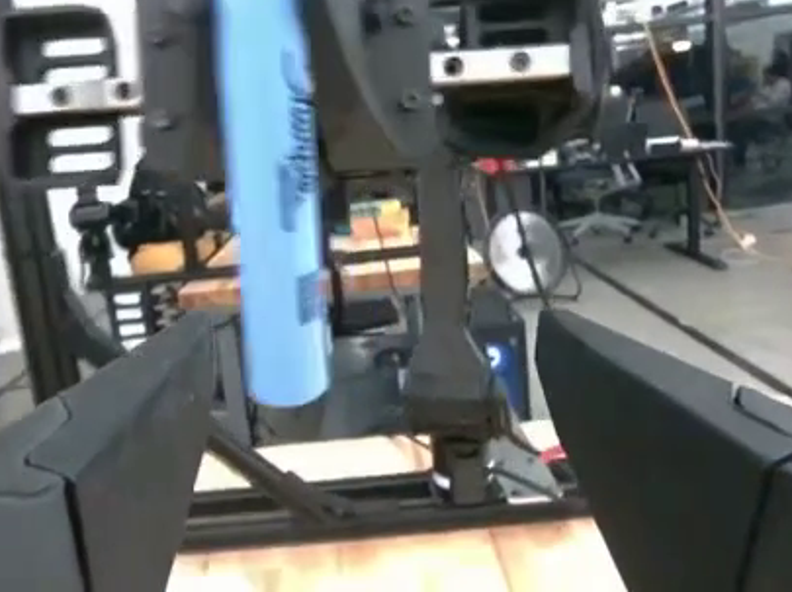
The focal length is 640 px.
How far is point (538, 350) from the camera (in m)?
0.109
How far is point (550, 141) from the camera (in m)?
0.197
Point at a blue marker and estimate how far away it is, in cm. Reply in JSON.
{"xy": [245, 83], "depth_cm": 11.6}
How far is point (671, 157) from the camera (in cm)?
425.3
